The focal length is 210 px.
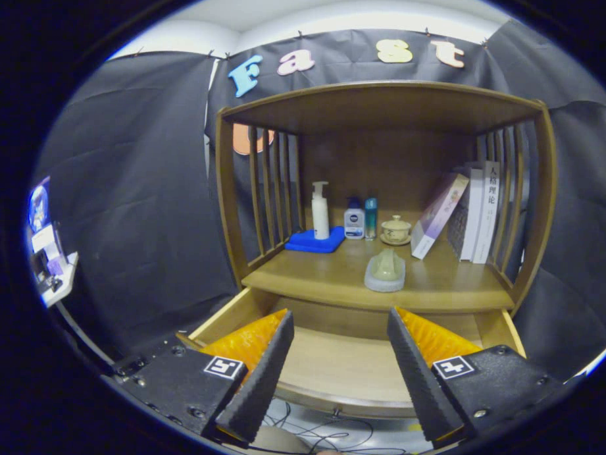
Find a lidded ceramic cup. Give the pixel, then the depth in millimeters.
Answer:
(395, 230), 515 millimeters

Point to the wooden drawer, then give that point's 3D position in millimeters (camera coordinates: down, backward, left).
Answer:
(343,367), at (279, -286, -55)

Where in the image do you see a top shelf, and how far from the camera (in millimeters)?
(382, 103), 288 millimeters

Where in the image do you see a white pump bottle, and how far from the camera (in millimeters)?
(320,213), 593 millimeters

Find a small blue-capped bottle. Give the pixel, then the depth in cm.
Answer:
[354, 220], 59.9 cm

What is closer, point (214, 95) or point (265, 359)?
point (265, 359)

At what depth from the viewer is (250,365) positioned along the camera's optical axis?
7.7 centimetres

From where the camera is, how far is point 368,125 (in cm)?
46.8

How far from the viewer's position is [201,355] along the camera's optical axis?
72 mm

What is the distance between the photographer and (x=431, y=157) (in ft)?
1.57

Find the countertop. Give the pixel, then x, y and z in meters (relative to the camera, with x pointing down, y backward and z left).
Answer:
(435, 288), at (0.129, -0.314, -0.234)

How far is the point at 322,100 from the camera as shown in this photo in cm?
29.2

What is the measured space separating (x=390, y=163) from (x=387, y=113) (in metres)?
0.22

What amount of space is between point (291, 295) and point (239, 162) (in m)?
0.97

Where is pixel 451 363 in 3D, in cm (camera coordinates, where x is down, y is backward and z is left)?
(6.7, -5.3, -5.7)

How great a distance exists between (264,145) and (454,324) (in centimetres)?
65.3

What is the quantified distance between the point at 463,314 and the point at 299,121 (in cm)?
64.7

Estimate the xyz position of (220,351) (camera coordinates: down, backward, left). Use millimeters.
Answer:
(73, -86, 48)

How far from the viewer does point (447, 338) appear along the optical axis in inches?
3.07

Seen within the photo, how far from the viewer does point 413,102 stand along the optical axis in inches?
10.17

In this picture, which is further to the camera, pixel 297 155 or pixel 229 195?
pixel 297 155

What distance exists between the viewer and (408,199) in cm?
54.7

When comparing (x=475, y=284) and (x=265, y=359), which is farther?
(x=475, y=284)
